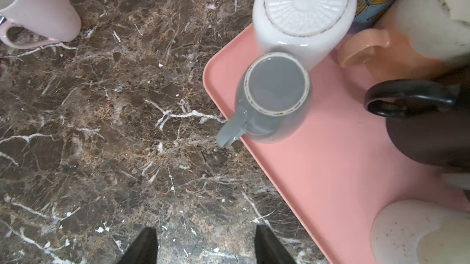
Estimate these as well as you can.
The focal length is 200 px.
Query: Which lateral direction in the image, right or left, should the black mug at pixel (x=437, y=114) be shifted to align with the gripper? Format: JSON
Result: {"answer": "left"}
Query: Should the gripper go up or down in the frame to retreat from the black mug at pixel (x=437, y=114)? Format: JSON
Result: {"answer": "down"}
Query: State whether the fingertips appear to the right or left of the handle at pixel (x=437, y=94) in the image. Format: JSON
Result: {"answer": "left"}
